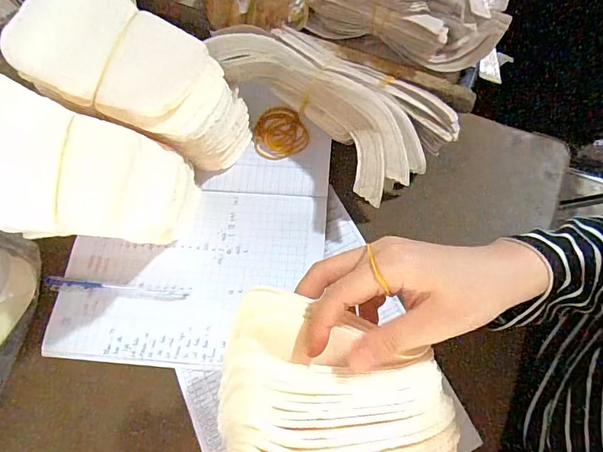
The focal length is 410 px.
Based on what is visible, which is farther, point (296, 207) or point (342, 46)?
point (342, 46)

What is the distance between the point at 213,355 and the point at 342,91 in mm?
271

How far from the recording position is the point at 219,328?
0.374 metres

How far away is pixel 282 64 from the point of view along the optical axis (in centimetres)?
39.4

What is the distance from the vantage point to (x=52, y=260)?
0.396 meters

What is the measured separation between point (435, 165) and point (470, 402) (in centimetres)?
23.0

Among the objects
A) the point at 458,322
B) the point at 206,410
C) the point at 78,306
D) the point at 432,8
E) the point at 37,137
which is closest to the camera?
the point at 458,322

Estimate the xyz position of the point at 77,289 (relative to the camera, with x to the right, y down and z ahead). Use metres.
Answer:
(-0.212, 0.060, 0.389)

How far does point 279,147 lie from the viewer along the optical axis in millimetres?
439

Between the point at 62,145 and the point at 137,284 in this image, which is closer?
the point at 62,145

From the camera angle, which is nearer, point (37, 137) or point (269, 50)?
point (37, 137)

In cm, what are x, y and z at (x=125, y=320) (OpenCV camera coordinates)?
(-16.3, 8.8, 38.1)

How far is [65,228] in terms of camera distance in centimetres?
31.8

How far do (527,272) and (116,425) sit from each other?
0.360m

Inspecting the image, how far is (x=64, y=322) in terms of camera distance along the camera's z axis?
38.3cm

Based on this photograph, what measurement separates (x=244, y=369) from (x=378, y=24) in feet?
1.303

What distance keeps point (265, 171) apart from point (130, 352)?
214 millimetres

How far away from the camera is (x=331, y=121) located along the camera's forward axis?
40.2cm

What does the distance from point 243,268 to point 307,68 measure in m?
0.206

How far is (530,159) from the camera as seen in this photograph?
42.8 cm

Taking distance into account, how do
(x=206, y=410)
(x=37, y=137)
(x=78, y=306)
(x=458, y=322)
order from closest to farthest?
(x=458, y=322) < (x=37, y=137) < (x=206, y=410) < (x=78, y=306)

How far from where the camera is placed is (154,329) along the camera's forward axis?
37.6 cm

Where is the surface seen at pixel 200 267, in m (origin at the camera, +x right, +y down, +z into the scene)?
(-0.098, 0.040, 0.399)
